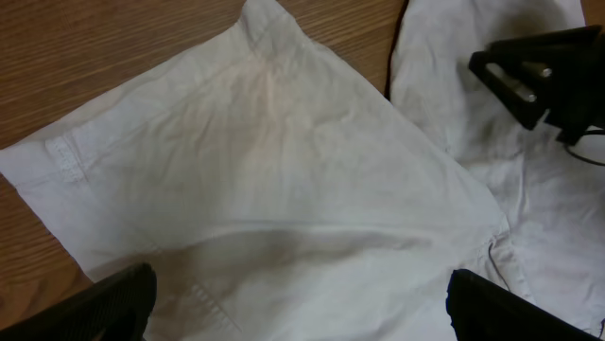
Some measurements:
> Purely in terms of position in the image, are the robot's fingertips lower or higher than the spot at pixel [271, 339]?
higher
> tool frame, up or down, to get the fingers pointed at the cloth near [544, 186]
down
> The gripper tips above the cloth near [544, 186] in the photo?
no
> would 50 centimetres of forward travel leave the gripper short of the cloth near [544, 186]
no
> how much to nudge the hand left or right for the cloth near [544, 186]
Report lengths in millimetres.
275 right
